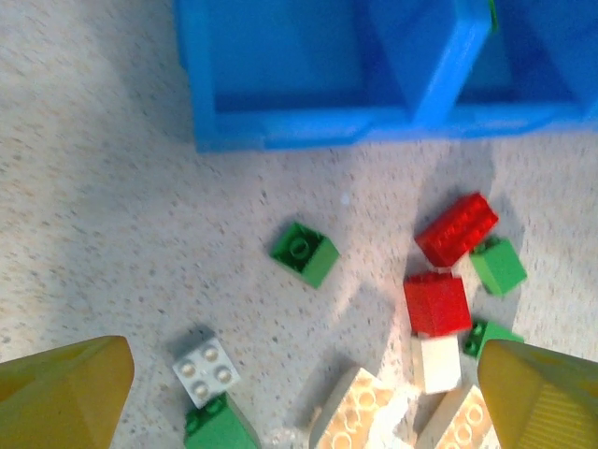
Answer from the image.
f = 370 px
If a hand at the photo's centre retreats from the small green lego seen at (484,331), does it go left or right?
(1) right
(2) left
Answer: (2)
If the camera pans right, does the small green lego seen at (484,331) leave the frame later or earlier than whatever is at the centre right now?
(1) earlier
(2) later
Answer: (2)
